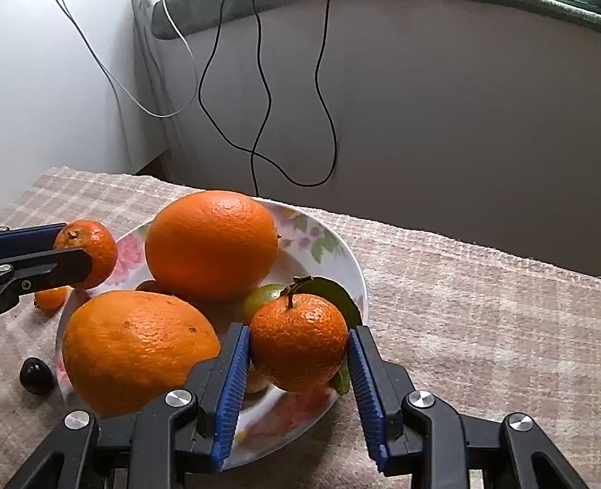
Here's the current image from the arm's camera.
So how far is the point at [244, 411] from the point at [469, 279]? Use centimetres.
16.2
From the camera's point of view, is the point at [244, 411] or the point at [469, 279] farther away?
point at [469, 279]
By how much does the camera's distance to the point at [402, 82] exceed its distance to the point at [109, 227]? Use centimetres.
13.9
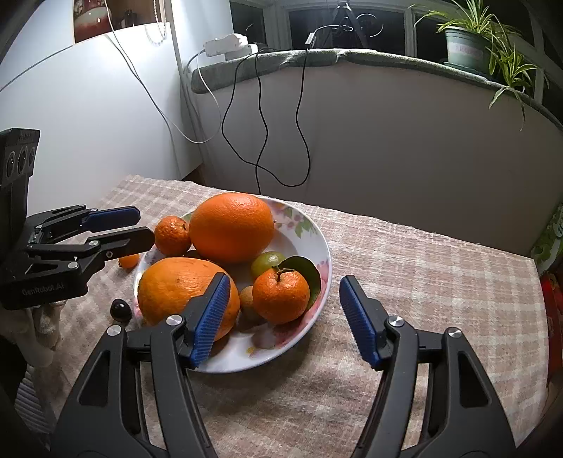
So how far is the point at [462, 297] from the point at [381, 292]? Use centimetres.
9.0
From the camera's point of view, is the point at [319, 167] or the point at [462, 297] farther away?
point at [319, 167]
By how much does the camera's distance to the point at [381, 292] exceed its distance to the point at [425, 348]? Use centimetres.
11.0
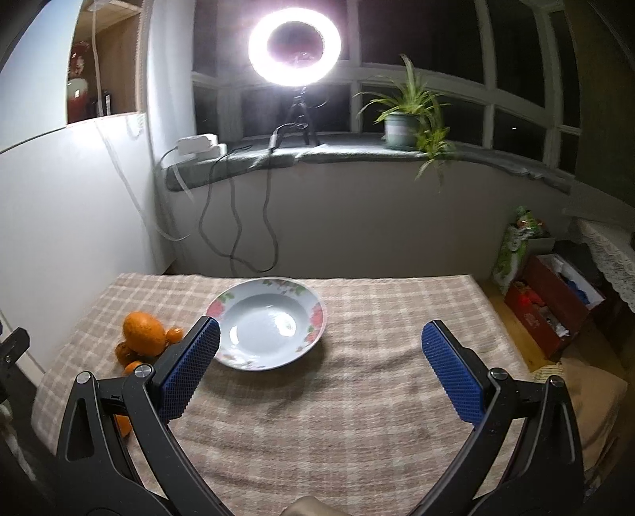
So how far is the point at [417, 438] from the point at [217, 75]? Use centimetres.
160.2
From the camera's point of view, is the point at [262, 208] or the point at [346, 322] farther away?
point at [262, 208]
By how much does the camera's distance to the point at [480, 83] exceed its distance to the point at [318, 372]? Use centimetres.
74.3
